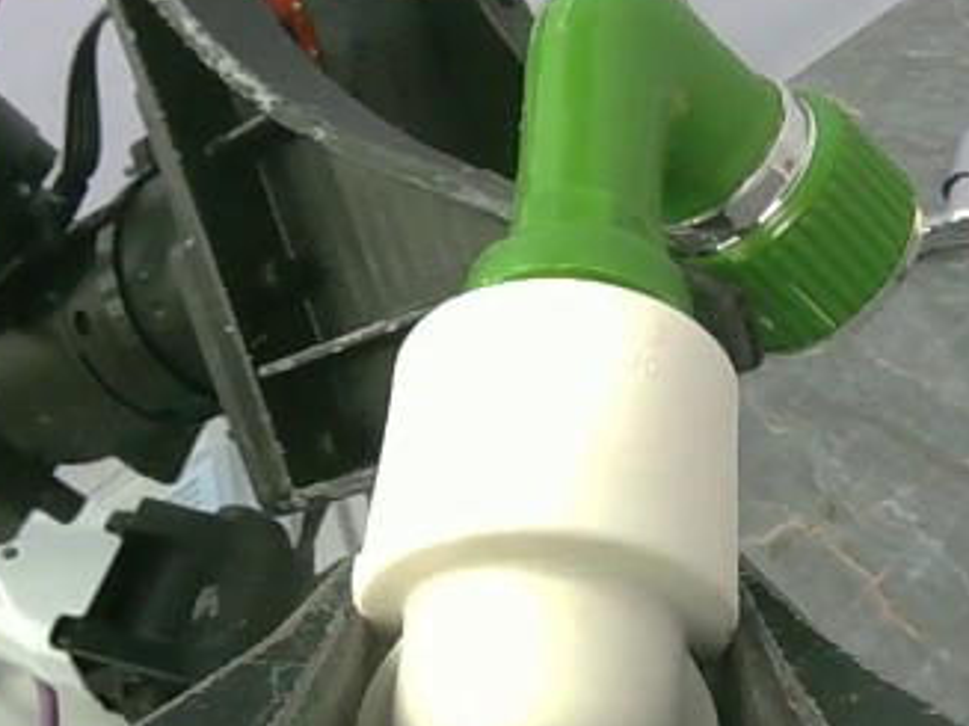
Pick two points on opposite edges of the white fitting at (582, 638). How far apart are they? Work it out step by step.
Physical span ≈ 3.1 cm
Edges: (398, 638), (727, 638)
Span in pixels = 727 − 398 = 329 px
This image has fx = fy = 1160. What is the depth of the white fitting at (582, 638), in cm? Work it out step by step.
Depth = focal length × physical span ÷ span in pixels = 1160 × 3.1 ÷ 329 = 10.9 cm
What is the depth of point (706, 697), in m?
0.114
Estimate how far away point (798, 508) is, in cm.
48.8
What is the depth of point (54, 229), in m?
0.260
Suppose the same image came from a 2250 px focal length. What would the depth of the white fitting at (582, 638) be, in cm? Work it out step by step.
Depth = focal length × physical span ÷ span in pixels = 2250 × 3.1 ÷ 329 = 21.2 cm
